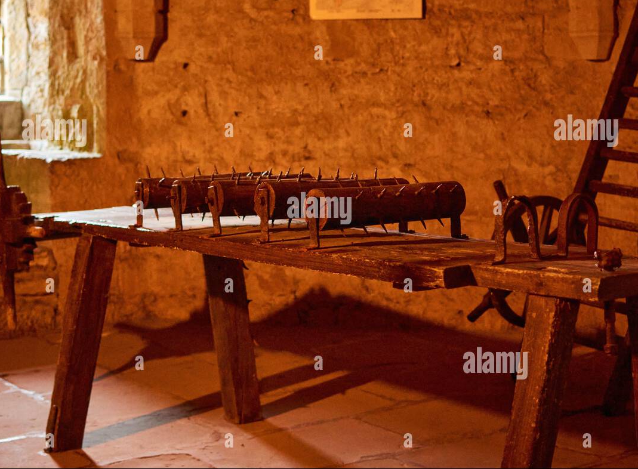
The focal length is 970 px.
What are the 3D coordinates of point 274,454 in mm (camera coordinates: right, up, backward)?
(-173, -850, -3758)

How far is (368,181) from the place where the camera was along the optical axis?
343cm

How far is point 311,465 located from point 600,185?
197 cm

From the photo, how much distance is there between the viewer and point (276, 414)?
428 cm

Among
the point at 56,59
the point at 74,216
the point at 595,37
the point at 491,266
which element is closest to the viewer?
the point at 491,266

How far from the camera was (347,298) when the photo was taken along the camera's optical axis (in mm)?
6003

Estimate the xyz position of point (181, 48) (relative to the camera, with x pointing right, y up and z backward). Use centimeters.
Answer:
(-84, 115, -599)

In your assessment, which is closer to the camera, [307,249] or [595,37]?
[307,249]

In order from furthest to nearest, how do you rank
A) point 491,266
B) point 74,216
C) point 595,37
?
point 595,37 → point 74,216 → point 491,266

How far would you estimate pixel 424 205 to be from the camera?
3088mm

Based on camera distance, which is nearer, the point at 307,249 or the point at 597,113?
the point at 307,249

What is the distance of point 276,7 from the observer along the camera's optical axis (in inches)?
233

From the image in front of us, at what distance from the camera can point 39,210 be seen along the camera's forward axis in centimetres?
617

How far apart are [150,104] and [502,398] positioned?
9.52ft

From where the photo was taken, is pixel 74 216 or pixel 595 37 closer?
pixel 74 216

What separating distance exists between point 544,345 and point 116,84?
4.17 metres

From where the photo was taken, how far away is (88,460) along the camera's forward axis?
3.73 meters

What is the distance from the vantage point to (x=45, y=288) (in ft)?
19.2

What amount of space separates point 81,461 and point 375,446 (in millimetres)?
1141

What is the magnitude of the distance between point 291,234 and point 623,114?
93.4 inches

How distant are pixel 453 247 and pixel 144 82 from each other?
3504 millimetres

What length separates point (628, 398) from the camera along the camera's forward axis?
4.32 metres

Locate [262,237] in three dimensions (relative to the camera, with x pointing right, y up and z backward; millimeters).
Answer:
(-181, -10, -3098)
